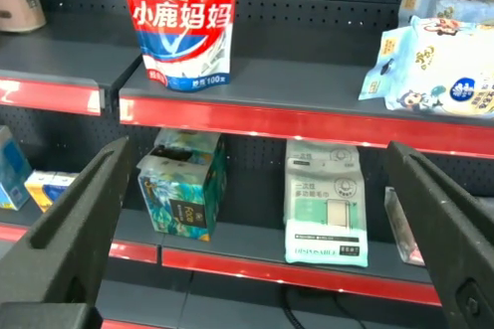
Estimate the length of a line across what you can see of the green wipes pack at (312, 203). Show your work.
Actual size: about 16.6 cm
Edge pixels: (284, 202), (363, 205)
Apparent size = sqrt((363 - 284)^2 + (205 - 202)^2) = 79 px
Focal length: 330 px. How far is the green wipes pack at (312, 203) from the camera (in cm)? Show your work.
Depth = focal length * actual size / apparent size = 330 * 16.6 / 79 = 69.3 cm
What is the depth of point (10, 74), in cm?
45.9
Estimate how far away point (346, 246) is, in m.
0.67
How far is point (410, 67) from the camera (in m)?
0.39
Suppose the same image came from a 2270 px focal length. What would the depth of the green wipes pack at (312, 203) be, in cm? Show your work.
Depth = focal length * actual size / apparent size = 2270 * 16.6 / 79 = 477.0 cm
